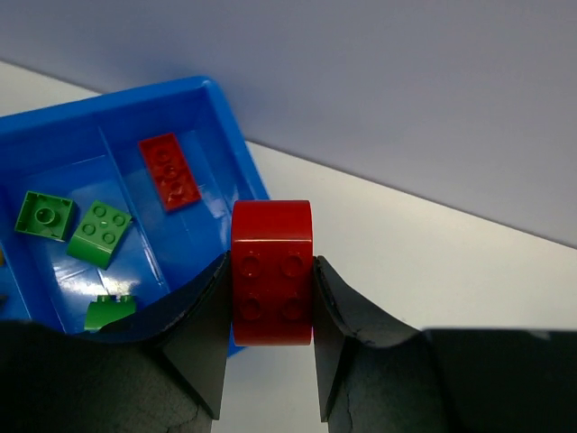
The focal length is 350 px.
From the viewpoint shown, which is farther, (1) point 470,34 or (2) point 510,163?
(2) point 510,163

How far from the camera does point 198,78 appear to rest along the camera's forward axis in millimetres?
268

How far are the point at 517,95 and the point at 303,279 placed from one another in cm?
22.0

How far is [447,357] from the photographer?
3.2 centimetres

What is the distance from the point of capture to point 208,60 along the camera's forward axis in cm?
26.4

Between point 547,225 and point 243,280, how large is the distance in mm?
474

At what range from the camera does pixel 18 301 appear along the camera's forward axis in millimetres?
266

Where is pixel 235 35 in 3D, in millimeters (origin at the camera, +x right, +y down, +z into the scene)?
(-35, -123, 235)

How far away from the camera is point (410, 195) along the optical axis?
42.4 cm

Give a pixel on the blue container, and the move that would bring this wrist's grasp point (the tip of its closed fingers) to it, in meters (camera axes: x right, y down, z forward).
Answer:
(219, 108), offset (-0.046, -0.102, 0.121)

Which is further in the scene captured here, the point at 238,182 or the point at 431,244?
the point at 431,244

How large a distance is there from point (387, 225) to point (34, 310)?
1.097 feet

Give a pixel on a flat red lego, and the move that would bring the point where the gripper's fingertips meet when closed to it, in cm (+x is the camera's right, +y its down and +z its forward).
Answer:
[168,170], offset (-9.8, -6.0, 15.8)

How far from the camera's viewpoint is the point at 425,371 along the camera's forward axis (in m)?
0.035

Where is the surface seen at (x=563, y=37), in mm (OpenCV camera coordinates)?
(155, -102, 197)

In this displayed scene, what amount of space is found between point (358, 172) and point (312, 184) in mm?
57

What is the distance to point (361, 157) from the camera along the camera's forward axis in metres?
0.364

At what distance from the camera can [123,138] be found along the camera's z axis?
11.44 inches

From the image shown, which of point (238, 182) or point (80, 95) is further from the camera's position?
point (80, 95)
